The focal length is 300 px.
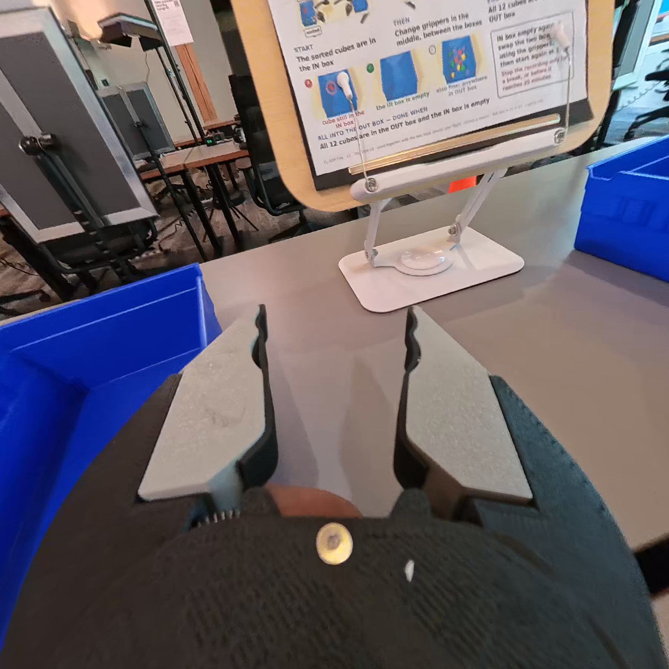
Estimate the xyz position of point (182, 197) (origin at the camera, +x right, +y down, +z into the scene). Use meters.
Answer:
(-1.979, -1.800, 3.942)

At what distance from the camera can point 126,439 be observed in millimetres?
71

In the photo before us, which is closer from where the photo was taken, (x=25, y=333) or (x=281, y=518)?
(x=281, y=518)

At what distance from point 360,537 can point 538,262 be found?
454mm

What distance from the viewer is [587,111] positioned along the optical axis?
11.66 inches

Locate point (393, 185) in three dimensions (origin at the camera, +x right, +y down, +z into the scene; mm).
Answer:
(54, -137, 275)

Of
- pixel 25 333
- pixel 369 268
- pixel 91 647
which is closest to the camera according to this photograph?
pixel 91 647

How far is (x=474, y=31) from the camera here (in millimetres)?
264

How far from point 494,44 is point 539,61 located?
0.159 ft

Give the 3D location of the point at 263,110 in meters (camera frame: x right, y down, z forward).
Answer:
(-0.062, -0.195, 0.262)

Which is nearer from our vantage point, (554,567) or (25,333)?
(554,567)

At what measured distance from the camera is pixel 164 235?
3.097 meters

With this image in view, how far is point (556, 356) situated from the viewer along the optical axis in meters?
0.283

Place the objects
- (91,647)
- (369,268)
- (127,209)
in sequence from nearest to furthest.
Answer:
(91,647) → (369,268) → (127,209)

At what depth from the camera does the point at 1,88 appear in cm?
47.4

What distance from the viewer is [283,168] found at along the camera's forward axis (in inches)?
10.92

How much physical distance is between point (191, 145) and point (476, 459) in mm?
3728

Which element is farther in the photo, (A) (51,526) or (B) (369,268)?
(B) (369,268)

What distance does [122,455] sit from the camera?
6.8 cm

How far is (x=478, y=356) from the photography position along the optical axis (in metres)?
0.299

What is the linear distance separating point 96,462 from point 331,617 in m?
0.058

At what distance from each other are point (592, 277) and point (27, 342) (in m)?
0.628

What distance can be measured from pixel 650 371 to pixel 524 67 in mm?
296
